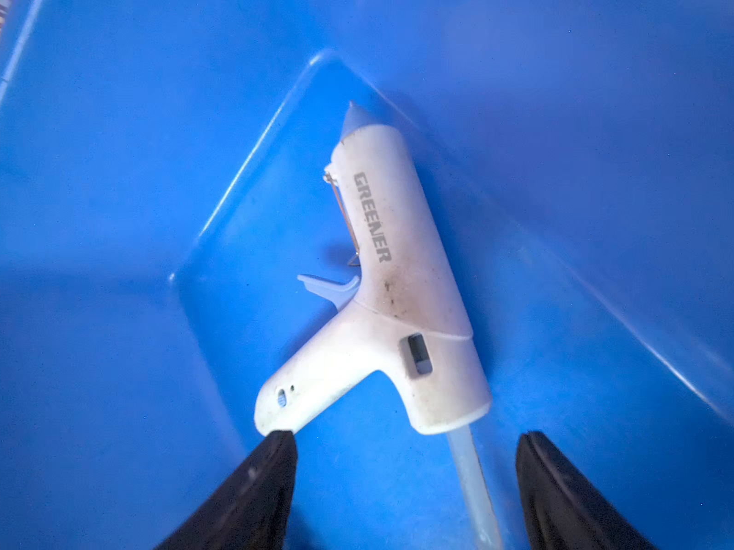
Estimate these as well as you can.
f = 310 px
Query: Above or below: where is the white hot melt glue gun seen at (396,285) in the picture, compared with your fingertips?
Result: above
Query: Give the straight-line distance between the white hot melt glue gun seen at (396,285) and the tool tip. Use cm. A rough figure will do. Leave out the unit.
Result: 7
